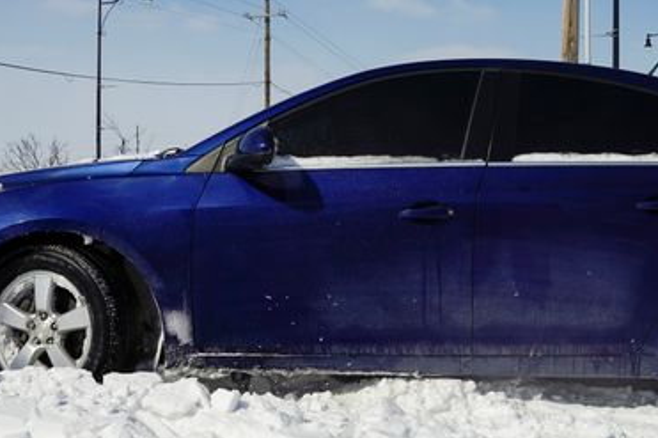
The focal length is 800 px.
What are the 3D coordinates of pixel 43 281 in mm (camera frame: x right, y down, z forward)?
(-1266, 285, 3917)

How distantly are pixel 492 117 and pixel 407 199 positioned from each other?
22.6 inches

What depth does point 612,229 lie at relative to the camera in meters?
3.41

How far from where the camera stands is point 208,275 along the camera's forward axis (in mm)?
3743

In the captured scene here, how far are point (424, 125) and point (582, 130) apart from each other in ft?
2.42

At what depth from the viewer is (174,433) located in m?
3.21

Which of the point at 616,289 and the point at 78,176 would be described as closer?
the point at 616,289

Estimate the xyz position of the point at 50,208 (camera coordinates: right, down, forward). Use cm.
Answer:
(-124, -4, 395)

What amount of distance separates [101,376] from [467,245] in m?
1.74

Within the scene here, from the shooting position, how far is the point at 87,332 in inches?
152

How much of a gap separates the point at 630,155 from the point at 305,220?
1513 millimetres

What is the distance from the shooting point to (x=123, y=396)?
3528 millimetres

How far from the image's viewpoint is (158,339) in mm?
3839

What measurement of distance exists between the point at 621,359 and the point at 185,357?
6.44ft

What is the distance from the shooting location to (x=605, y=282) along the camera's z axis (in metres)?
3.40

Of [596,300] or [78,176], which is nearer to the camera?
[596,300]

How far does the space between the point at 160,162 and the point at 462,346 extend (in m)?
1.65

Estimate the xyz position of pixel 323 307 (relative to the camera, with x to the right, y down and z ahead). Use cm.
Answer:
(-2, 40, 364)

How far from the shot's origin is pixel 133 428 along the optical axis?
10.5 ft

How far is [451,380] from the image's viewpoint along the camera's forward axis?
3867 millimetres
